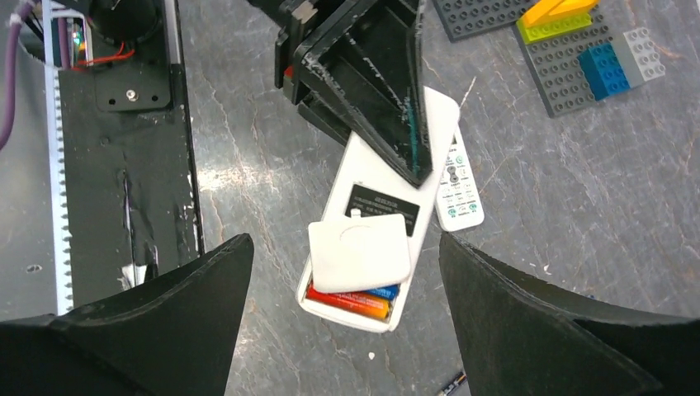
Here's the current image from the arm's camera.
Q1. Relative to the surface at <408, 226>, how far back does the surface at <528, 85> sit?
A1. 10.3 inches.

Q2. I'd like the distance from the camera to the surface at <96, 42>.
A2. 14.1 inches.

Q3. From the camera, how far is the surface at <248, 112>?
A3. 15.1 inches.

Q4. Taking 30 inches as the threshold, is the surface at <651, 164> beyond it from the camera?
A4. No.

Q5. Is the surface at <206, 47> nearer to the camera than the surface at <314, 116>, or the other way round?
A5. The surface at <314, 116>.

